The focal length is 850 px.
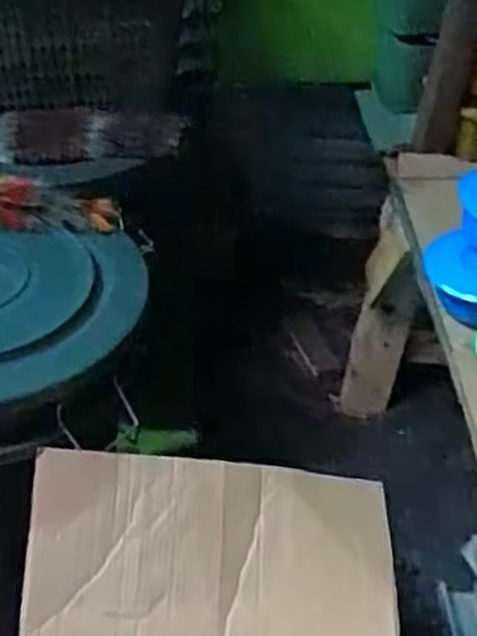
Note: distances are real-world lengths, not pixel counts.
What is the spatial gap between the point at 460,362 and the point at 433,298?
111mm

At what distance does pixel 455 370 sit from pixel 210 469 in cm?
43.9

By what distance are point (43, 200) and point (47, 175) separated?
142 mm

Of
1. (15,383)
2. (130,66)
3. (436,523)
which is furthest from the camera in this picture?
(436,523)

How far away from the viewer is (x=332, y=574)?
1021 millimetres

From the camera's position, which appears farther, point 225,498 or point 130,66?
point 130,66

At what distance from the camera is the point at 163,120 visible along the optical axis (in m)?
1.32

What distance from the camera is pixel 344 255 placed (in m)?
2.07

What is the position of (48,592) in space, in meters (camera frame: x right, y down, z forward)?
(-0.218, 0.314, 0.979)

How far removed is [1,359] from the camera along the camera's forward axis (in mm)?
975

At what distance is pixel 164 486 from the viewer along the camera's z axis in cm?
99.3

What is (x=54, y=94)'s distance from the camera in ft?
4.27

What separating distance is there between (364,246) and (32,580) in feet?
4.70

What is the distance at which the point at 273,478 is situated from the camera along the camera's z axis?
1035 mm

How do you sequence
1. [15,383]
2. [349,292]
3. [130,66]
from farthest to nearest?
[349,292] > [130,66] > [15,383]

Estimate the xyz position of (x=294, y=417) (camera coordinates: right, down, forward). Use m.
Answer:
(0.124, 0.222, 1.941)

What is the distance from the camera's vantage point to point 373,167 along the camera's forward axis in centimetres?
191.8

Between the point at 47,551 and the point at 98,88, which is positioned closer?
the point at 47,551

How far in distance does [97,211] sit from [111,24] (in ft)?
1.02

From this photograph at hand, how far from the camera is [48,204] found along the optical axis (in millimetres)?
1175

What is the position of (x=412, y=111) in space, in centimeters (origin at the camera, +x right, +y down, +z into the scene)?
(35.3, -42.1, 173.6)

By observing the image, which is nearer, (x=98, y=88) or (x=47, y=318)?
(x=47, y=318)

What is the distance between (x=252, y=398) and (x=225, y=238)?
0.40 meters
